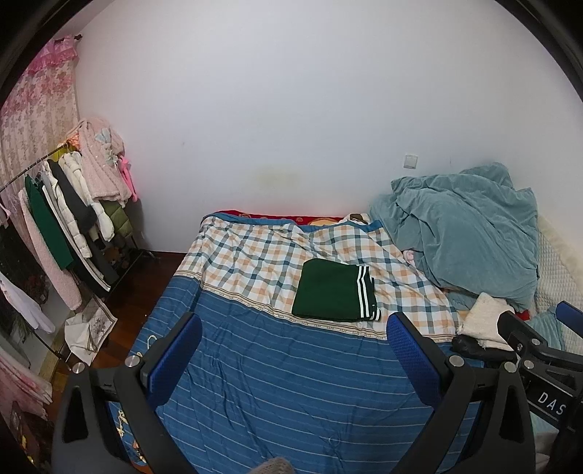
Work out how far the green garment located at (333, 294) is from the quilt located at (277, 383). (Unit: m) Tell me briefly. Looks like 0.43 m.
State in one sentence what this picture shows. A folded piece of clothing lies on a bed against a plain wall, with clothes hanging on a rack to the left and parts of a black gripper in the foreground.
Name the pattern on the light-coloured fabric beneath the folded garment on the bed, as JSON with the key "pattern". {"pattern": "plaid"}
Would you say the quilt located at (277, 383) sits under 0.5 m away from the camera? No.
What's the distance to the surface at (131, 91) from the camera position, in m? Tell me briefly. The camera is 0.95 m from the surface at (131, 91).
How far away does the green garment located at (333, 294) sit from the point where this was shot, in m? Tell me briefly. Close to 0.90 m.
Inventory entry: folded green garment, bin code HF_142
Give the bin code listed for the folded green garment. HF_142
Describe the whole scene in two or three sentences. A bed with blue and plaid fabric stands against a pale wall, with a folded dark green garment on it and a heap of grey-blue fabric at the right. Clothes hang on a rack at the left, near a pink patterned curtain. Black gripper parts with blue-grey pads reach in from the bottom of the view.
